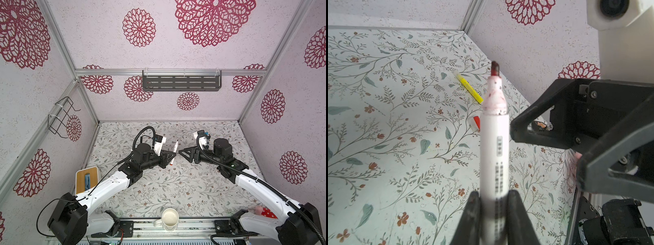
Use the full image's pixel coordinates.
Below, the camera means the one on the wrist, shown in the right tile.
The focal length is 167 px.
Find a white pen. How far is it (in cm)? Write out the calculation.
Location: (494, 137)
Edge pixels: (480, 158), (509, 158)
Span in the image = 509 - 480 = 29 px
Physical span: about 1.4 cm
Depth = focal length * physical span / span in the image = 167 * 1.4 / 29 = 8.1 cm
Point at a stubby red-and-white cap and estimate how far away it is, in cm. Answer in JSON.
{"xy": [475, 123], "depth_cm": 45.6}
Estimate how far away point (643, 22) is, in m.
0.114
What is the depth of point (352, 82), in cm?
34.4
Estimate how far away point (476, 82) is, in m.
0.575
